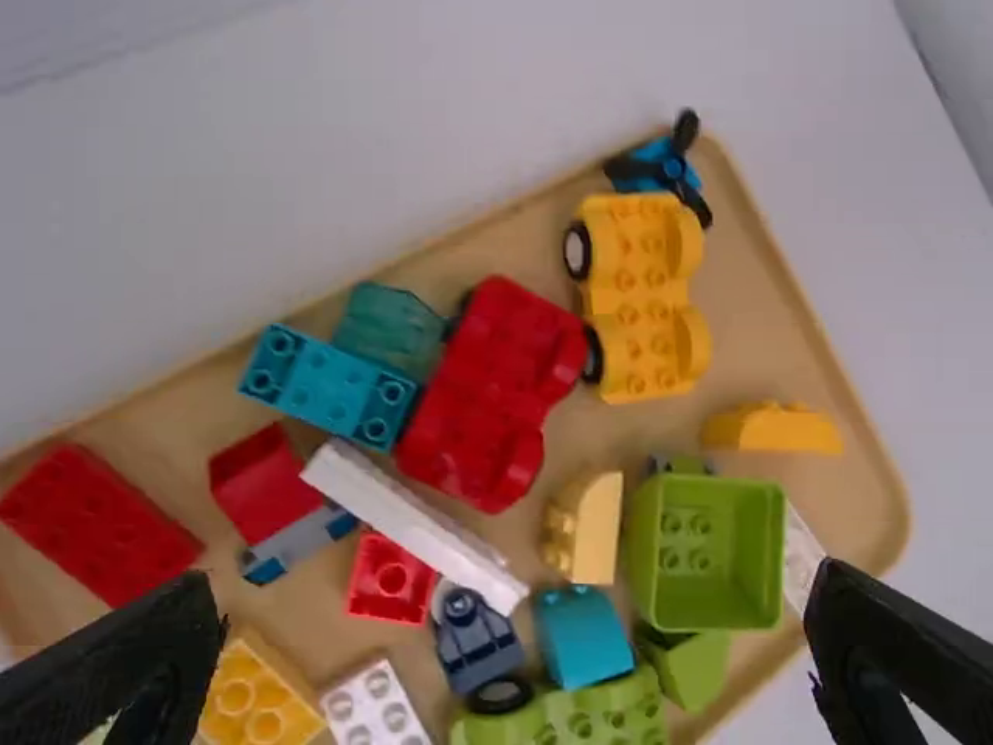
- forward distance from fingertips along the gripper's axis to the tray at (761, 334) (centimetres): 23.9
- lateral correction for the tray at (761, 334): right
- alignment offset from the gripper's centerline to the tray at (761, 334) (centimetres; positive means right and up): [13.8, -5.2]
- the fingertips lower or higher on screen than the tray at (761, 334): lower
